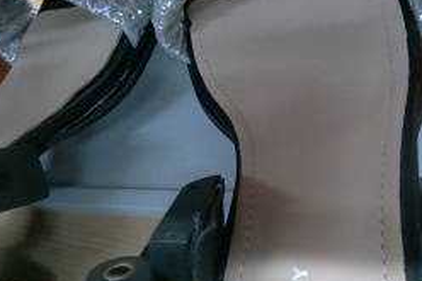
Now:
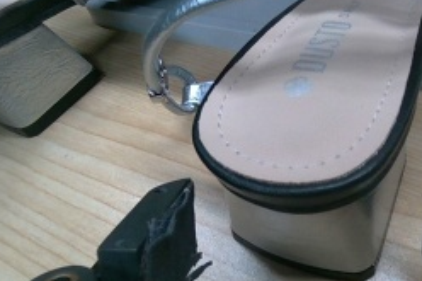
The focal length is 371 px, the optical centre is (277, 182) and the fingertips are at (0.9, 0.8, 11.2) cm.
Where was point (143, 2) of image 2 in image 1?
[72, 180]
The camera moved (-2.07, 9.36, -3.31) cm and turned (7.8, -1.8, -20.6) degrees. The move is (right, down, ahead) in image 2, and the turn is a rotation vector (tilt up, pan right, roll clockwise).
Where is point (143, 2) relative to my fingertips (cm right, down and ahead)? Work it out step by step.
Match in image 1: (72, 180)
Lens distortion: small
Corrected for the turn = (72, 180) rotated by (-7.8, 1.8, 20.6) degrees = (92, 160)
Shift in y = 160 − 2 = 158 px
Pixels from centre = 160 − 182 = -22 px
Depth = (focal length × move down − pixels from centre × move ahead) ÷ shift = (371 × 9.36 − (-22) × (-3.31)) ÷ 158 = (3472.56 − 72.82) ÷ 158 = 3399.74 ÷ 158 = 21.5 cm
Right of the camera = (x − centre x) × depth ÷ focal length = (143 − 277) × 21.5 ÷ 371 = -7.8 cm
Down from the camera = (y − centre y) × depth ÷ focal length = (2 − 182) × 21.5 ÷ 371 = -10.4 cm
From the fingertips = (right, down, depth) − fingertips = (-7.8, -10.4, 21.5) − (0.9, 0.8, 11.2) = (-8.7, -11.2, 10.3) cm
If I closed now, would that point be between the fingertips? no
